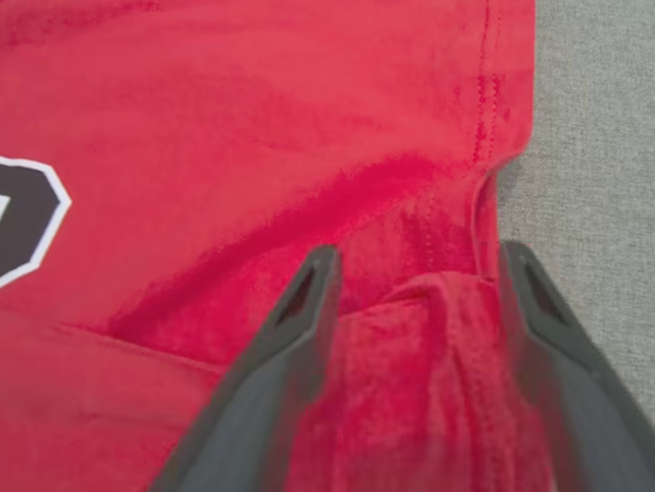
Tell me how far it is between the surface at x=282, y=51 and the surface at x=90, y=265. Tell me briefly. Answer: Straight-line distance, the surface at x=282, y=51 to the surface at x=90, y=265: 9.6cm.
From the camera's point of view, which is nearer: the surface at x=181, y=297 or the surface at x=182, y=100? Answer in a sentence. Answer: The surface at x=181, y=297 and the surface at x=182, y=100 differ in depth, and the closer of them is the surface at x=181, y=297.
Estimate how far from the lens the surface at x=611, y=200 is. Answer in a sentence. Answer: The z-distance from the camera to the surface at x=611, y=200 is 15.7cm.
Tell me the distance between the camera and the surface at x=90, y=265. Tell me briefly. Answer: The surface at x=90, y=265 appears at a camera distance of 15.5cm.
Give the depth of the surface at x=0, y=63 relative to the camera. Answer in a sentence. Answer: From the look of it, the surface at x=0, y=63 is 19.1cm from the camera.
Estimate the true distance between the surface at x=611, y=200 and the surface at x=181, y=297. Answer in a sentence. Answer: A straight line from the surface at x=611, y=200 to the surface at x=181, y=297 would be 14.2cm long.
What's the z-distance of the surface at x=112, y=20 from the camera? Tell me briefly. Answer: From the lens, the surface at x=112, y=20 is about 19.4cm away.
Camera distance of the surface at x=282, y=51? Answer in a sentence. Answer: Relative to the camera, the surface at x=282, y=51 sits at a depth of 18.0cm.
